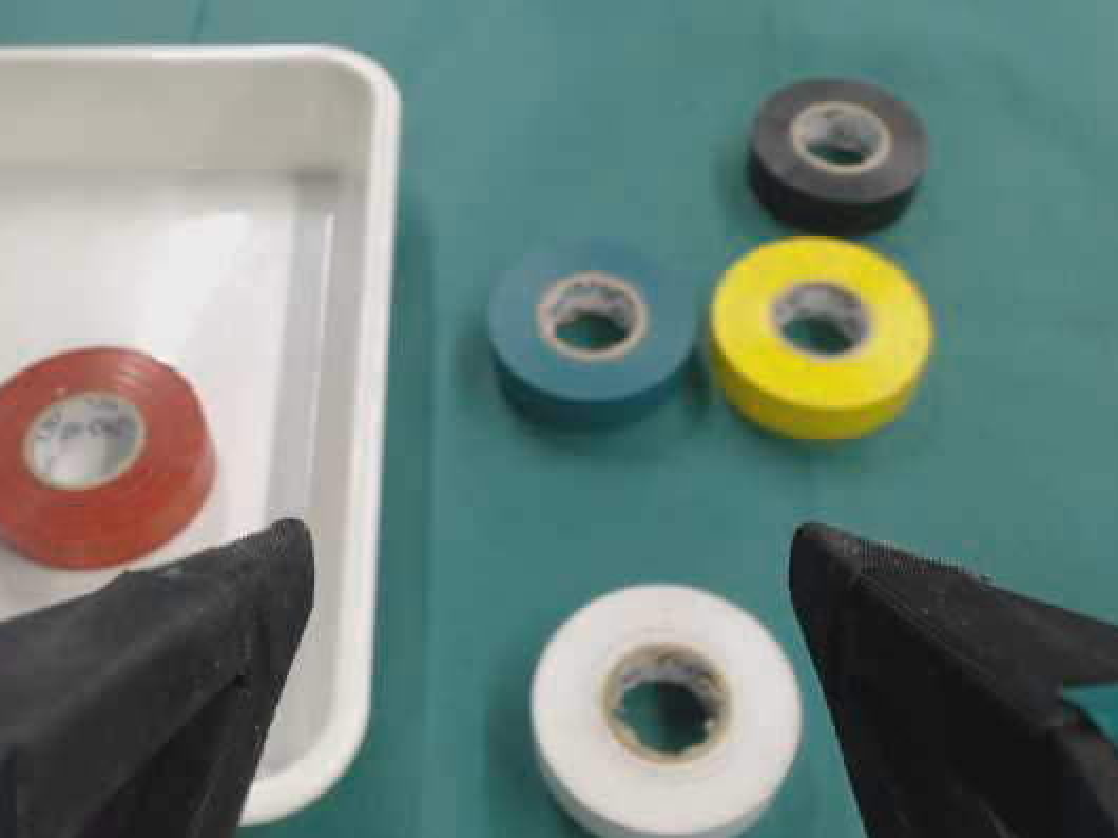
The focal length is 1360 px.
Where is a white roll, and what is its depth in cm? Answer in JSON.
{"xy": [652, 803], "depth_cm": 37.5}
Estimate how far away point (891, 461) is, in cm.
46.0
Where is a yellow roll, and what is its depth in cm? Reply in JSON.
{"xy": [802, 391], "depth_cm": 45.1}
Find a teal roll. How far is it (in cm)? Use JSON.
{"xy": [564, 381], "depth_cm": 45.2}
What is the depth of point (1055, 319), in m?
0.495
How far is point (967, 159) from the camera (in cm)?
54.1
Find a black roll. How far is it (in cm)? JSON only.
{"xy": [836, 146], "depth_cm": 53.0}
